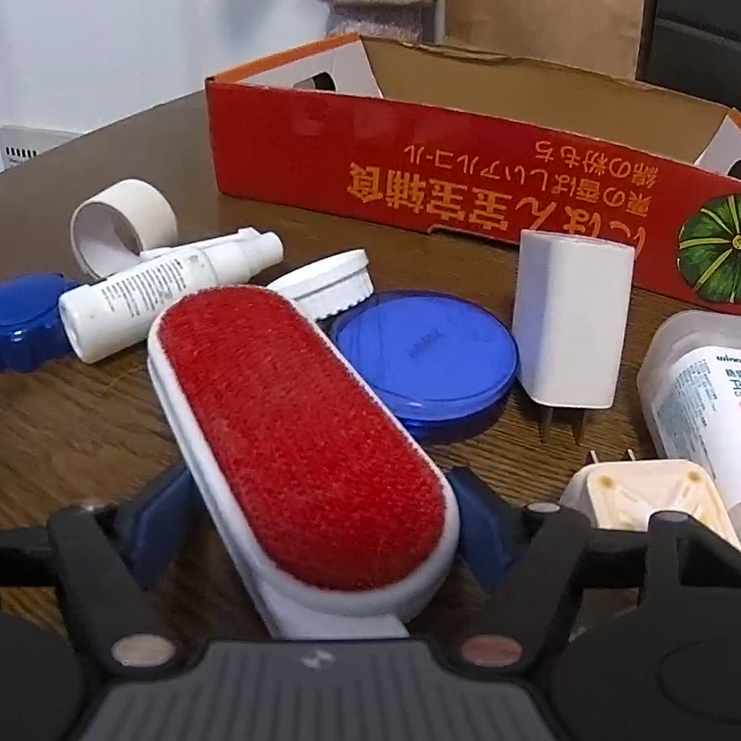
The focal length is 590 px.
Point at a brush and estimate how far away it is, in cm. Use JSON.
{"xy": [333, 515], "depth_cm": 11.7}
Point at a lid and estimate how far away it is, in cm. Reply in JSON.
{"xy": [15, 328], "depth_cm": 20.7}
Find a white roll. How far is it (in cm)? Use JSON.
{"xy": [139, 224], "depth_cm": 24.0}
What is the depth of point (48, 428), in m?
0.19
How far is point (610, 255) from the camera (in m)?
0.16
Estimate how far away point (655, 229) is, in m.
0.24
